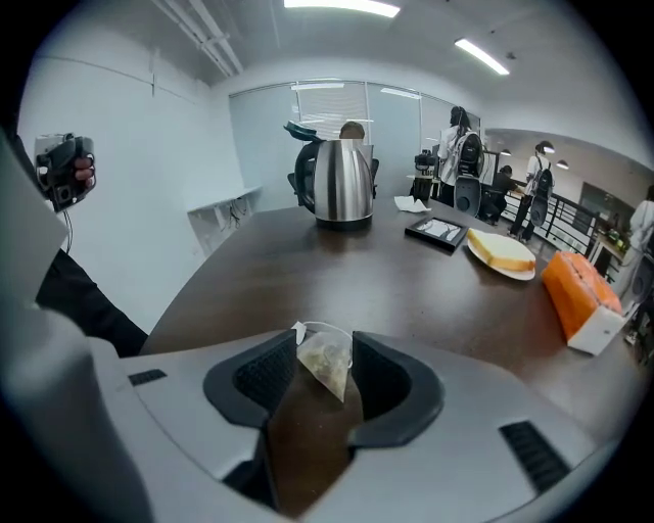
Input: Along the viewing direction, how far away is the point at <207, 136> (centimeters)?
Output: 154
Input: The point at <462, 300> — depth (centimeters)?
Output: 16
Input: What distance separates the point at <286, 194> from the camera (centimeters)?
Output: 254
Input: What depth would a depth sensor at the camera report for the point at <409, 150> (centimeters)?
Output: 231
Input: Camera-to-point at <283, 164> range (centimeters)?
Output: 229
